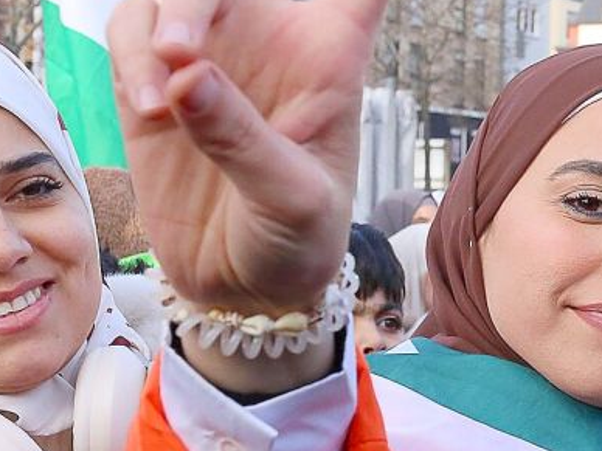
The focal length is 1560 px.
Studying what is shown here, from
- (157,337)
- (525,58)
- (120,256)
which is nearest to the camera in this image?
(157,337)

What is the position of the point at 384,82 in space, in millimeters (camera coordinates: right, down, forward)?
(1725, -2984, 32580)

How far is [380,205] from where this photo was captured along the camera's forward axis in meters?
8.97

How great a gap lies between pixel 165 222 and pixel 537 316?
0.85 meters

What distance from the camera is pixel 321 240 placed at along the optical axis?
61.8 inches

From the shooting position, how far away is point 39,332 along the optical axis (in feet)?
8.14

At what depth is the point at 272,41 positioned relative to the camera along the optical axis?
160 centimetres

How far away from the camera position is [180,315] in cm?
165

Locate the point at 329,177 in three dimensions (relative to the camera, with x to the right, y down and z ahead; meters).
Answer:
(0.03, -0.05, 1.59)

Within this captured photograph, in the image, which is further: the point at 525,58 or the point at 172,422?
the point at 525,58

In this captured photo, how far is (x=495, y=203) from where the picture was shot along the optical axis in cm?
237

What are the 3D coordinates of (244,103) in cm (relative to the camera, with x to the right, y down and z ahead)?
(-5, -12, 149)

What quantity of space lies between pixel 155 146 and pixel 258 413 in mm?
294

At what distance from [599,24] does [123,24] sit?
122ft

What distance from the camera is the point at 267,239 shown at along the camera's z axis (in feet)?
5.08

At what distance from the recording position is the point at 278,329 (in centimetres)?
162

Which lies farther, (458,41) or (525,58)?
(525,58)

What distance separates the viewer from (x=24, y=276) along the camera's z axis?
8.15ft

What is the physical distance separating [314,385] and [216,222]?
0.21 metres

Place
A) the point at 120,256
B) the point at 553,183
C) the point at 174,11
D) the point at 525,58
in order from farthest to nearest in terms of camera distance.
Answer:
the point at 525,58 > the point at 120,256 > the point at 553,183 > the point at 174,11

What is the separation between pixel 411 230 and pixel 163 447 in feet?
15.7

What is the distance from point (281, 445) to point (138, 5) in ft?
1.57
